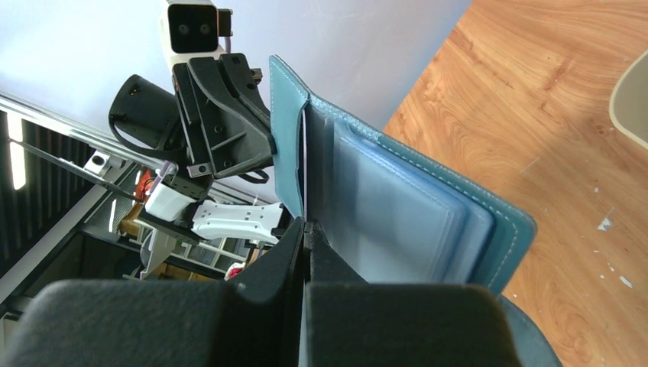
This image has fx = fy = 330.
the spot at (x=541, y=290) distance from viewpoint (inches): 9.9
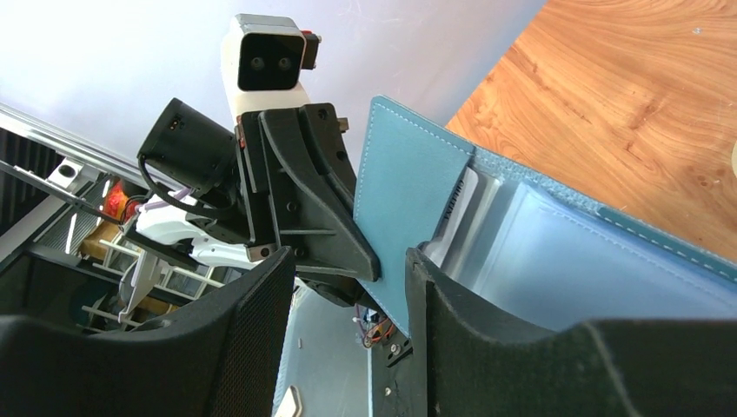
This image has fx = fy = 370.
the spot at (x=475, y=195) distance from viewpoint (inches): 5.3
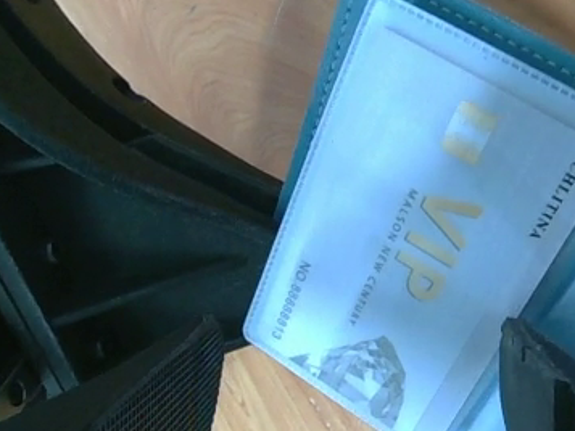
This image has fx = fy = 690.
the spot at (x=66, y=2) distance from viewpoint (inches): 16.7
